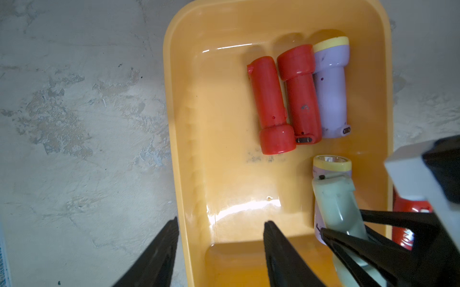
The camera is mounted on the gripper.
Should someone behind the camera, looking the same way, grab the lilac flashlight with their left or right hand to avoid reaching across their body?
A: right
B: left
A: right
A vertical line starts at the photo's centre and slides sideways. To reach a side edge without ever crossing the lilac flashlight, which way should it slide, left or right?
A: right
B: left
B: left
